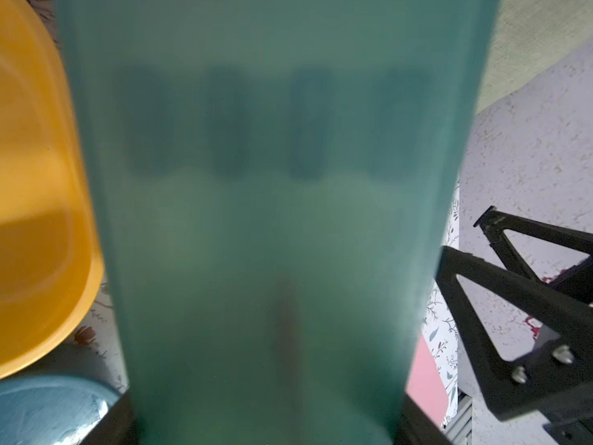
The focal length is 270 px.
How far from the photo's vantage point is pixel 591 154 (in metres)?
0.410

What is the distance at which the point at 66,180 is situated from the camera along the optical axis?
0.150 m

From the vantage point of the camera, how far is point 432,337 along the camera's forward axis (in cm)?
46.2

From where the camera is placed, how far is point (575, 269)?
19.0 cm

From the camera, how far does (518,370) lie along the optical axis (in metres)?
0.133

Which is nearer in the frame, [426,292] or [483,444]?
[426,292]

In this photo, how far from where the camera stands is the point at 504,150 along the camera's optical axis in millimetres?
478

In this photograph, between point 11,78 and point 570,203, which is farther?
point 570,203

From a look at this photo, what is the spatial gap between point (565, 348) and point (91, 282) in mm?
209

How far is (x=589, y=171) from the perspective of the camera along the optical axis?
1.355 feet

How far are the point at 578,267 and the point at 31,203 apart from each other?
1.112 feet

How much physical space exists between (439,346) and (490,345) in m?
0.395

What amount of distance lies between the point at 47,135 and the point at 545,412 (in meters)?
0.279

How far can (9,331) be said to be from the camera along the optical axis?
5.07 inches

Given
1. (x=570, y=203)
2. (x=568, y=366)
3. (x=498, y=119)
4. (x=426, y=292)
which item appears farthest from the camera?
(x=498, y=119)

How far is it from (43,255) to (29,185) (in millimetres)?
39

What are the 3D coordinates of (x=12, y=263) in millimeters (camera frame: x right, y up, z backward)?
(-162, -22, -139)

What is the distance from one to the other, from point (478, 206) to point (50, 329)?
60.0cm

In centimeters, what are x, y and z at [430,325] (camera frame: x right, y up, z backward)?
(21.0, -15.4, -45.1)

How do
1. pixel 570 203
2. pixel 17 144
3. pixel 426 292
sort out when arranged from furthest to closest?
pixel 570 203 → pixel 17 144 → pixel 426 292

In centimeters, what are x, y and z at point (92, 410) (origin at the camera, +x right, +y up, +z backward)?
(-13.0, -11.2, -15.8)

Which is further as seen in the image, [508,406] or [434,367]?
[434,367]

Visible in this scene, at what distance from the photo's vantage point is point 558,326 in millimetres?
125
